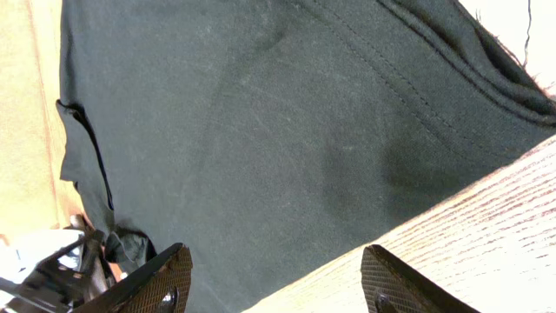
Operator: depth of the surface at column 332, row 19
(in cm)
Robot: 12.5 centimeters
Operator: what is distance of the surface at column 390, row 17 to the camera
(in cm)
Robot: 10.9 centimeters
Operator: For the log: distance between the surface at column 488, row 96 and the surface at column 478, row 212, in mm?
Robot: 47 millimeters
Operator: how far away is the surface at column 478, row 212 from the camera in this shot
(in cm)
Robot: 11.2 centimeters
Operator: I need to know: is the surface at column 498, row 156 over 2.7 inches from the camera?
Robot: yes
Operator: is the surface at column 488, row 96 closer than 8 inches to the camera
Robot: yes
